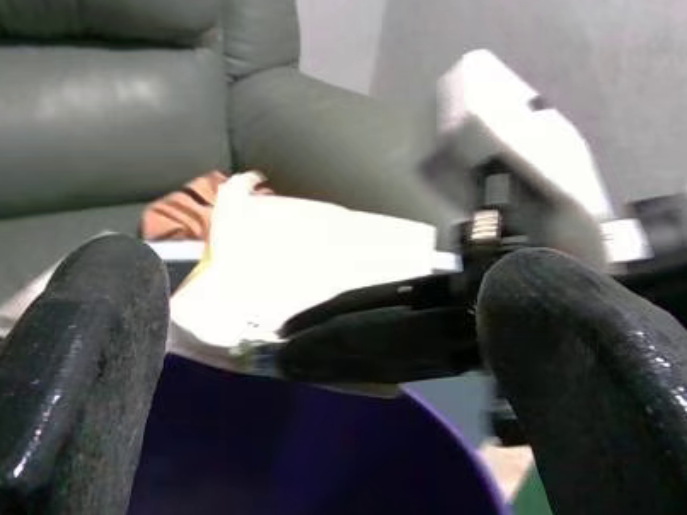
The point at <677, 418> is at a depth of 0.07 metres.
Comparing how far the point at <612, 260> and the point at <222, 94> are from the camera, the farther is the point at <222, 94>.
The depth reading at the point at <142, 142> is 0.99 metres.
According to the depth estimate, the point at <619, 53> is 1.12 metres from the camera.
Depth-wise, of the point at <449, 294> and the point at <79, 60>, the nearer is the point at <449, 294>.
